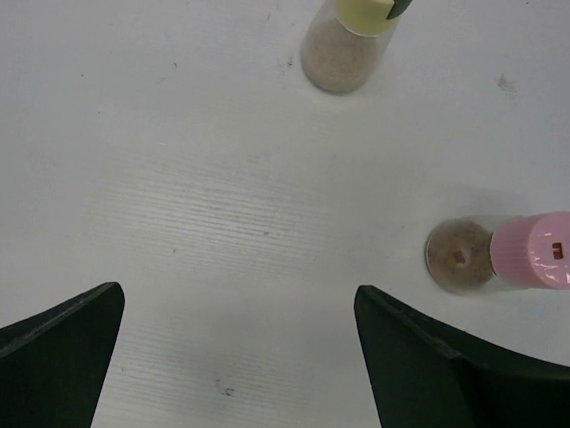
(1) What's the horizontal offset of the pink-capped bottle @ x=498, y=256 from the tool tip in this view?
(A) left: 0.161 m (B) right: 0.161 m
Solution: B
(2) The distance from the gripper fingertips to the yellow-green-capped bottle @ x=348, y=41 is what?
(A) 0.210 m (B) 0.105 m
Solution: A
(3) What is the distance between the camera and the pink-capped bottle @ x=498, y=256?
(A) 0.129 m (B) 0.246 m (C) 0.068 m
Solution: B
